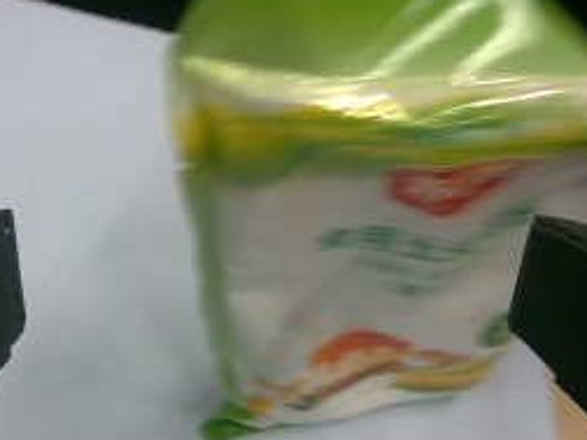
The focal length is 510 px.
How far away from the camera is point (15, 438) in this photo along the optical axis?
19.9 centimetres

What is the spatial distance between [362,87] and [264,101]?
0.072 feet

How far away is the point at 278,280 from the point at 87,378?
0.130 m

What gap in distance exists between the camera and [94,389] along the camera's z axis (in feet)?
0.726

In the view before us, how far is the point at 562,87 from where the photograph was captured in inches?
4.90

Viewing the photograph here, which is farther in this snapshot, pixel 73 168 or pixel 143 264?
pixel 73 168

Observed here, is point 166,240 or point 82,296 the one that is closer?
point 82,296

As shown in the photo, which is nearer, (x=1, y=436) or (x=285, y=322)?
(x=285, y=322)

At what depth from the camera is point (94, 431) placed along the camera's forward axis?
20.9 cm

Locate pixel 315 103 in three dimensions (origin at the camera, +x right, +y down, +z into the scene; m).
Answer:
(0.004, -0.025, 0.110)

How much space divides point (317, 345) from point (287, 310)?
0.023 meters

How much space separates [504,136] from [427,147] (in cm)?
1.8

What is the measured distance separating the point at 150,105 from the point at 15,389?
23.3 cm

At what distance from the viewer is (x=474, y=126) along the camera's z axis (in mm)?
119

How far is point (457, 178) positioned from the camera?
0.129 metres

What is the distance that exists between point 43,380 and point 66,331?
2.7 cm

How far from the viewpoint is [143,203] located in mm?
306

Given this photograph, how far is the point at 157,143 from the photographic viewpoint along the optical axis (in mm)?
348

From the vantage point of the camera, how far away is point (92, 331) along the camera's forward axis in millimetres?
240

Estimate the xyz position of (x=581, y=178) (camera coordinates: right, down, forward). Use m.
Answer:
(0.072, -0.011, 0.139)

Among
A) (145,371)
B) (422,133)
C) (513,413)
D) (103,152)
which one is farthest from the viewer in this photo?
(103,152)

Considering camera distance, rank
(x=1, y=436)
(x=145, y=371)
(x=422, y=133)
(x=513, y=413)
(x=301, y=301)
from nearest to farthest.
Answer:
(x=422, y=133), (x=301, y=301), (x=1, y=436), (x=145, y=371), (x=513, y=413)

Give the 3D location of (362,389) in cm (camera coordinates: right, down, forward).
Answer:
(2.7, 6.9, 21.2)
